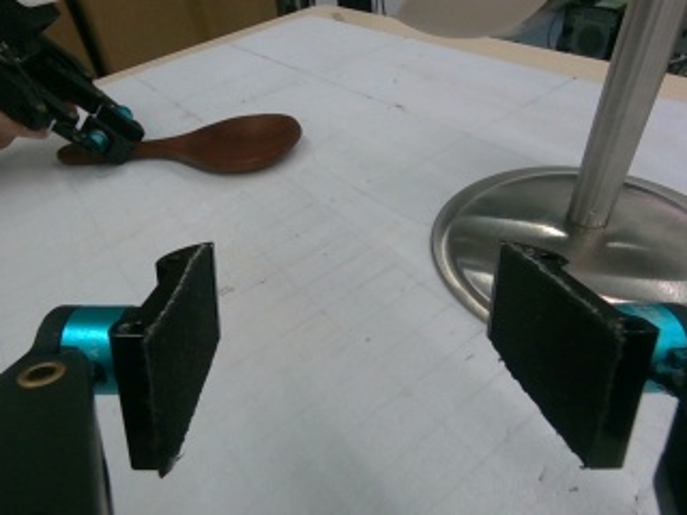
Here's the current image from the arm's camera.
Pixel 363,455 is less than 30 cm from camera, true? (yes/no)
yes
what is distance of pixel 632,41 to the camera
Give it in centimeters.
18.7
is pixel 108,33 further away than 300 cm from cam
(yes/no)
no
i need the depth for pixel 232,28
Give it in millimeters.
1921
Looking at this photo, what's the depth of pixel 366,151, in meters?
0.345
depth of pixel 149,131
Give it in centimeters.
41.5
